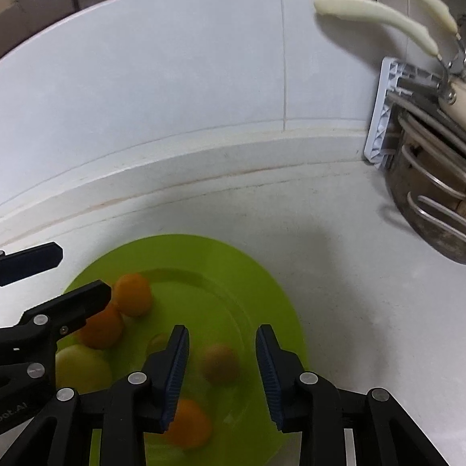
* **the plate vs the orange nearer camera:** The orange
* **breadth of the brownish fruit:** 26 millimeters
